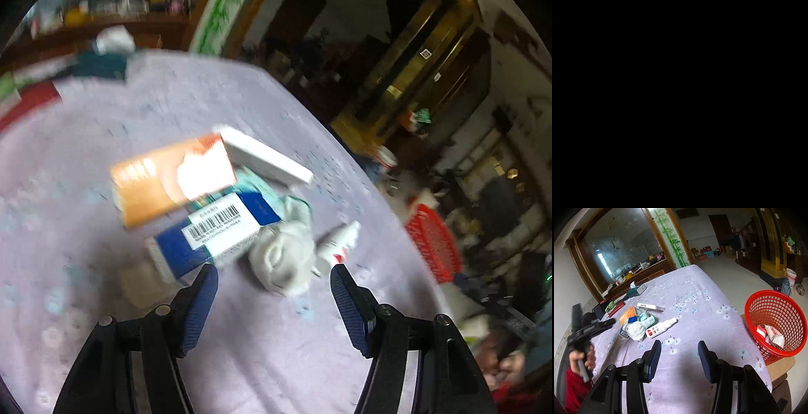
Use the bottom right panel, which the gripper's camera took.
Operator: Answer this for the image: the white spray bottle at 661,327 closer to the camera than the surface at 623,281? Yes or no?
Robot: Yes
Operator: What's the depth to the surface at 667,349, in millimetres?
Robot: 240
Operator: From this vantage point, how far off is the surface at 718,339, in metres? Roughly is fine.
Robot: 0.20
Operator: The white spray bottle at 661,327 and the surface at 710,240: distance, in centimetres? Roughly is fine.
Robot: 485
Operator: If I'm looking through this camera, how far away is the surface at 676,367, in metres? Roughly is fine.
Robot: 0.19
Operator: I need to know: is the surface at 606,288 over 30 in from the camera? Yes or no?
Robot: Yes
